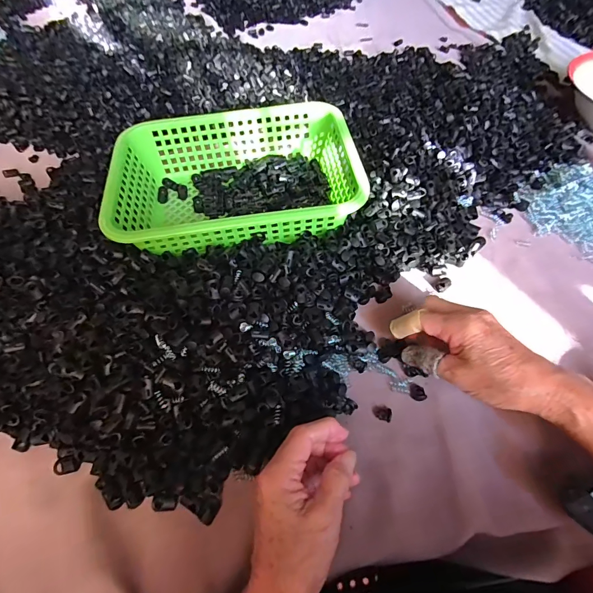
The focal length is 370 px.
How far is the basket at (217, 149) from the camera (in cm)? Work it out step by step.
Edge pixels: (99, 212), (368, 179)
Real size ≈ 34.7 cm
Size in pixels = sqrt((368 - 99)^2 + (212 - 179)^2) = 271 px
Distance = focal length * real size / size in pixels = 370 * 34.7 / 271 = 47.4 cm
